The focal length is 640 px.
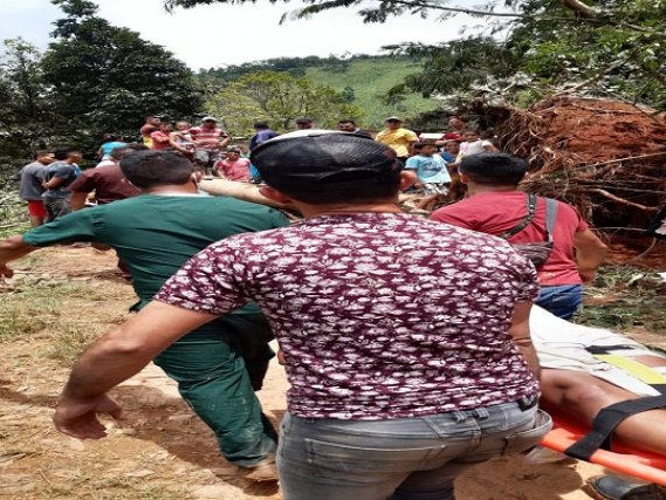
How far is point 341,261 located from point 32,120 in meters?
24.7

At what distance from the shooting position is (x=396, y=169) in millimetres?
1544

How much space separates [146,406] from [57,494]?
3.45 ft

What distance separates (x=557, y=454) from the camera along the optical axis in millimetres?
3117

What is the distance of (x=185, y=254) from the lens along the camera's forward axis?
2836 mm

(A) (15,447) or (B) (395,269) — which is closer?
(B) (395,269)

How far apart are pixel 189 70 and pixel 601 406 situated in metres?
24.8

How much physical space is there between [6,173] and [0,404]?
2023cm

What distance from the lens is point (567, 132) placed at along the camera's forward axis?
28.6 ft

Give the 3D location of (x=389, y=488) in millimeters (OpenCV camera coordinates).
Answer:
(131, 560, 1516)

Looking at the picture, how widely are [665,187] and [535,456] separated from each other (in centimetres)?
672

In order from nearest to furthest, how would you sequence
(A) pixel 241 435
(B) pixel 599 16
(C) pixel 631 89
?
(A) pixel 241 435 → (B) pixel 599 16 → (C) pixel 631 89

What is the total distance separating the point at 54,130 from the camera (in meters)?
22.8

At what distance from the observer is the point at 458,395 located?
1439 mm

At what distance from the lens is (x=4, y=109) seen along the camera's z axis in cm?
2224

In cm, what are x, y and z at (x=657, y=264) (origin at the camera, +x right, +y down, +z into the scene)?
(434, 19, 876)

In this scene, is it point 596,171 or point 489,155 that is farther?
point 596,171

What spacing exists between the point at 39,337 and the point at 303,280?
4.30 meters

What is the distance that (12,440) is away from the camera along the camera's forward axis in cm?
332

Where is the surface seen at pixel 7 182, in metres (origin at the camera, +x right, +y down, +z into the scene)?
(-10.65, -2.22, 20.81)

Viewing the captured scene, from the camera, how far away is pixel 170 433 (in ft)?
11.5

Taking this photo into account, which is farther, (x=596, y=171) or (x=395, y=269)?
(x=596, y=171)

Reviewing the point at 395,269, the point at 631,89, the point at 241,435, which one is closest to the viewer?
the point at 395,269
